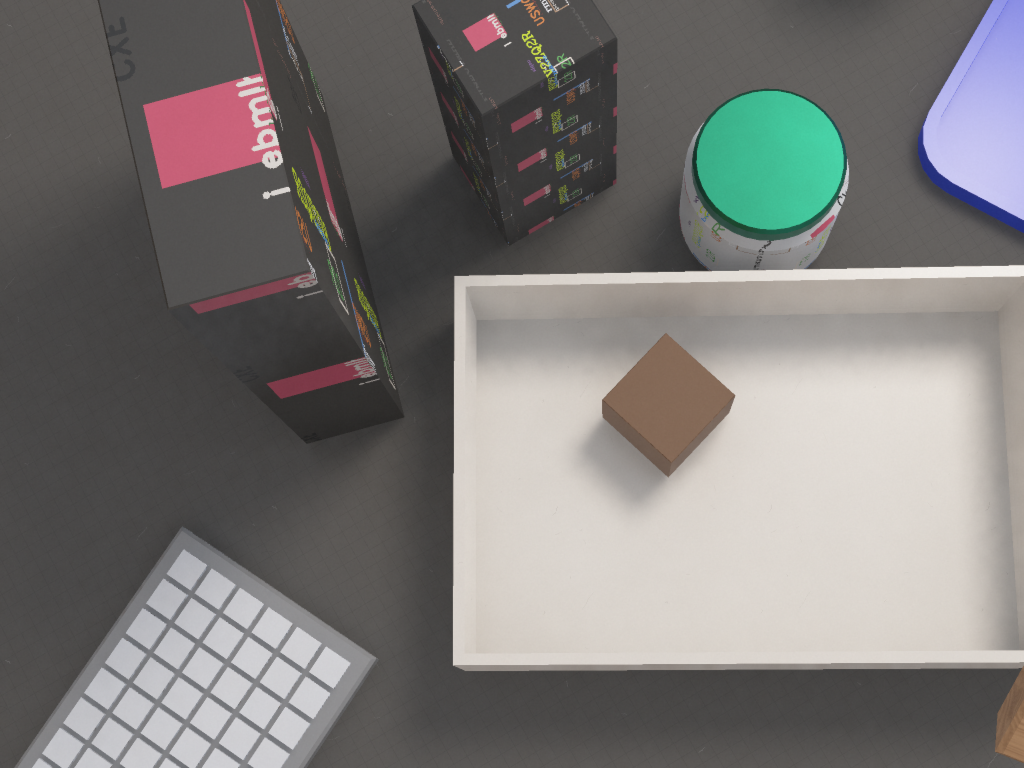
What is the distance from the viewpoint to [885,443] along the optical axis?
0.912 metres

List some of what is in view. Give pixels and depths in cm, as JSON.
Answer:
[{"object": "cube", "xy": [667, 404], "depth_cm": 87.3}, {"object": "box", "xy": [525, 102], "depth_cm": 76.5}]

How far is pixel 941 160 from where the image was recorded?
928mm

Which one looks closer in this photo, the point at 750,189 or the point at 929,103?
the point at 750,189

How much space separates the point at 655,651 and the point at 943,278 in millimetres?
248

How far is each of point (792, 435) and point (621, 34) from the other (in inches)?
10.03

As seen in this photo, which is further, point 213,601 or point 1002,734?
point 213,601

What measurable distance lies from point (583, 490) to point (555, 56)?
262 millimetres

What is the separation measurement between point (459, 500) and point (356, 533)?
3.88 inches

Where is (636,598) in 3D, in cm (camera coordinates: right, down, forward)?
(6.7, 11.6, 90.2)

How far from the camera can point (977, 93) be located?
95.0cm

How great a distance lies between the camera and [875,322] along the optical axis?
3.038ft

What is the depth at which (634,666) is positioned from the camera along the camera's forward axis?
85.0cm

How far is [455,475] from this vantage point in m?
0.849

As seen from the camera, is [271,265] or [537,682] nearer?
[271,265]

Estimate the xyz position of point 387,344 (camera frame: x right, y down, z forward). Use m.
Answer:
(-0.070, -0.022, 0.943)

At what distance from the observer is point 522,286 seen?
87.0cm

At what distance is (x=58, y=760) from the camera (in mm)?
889
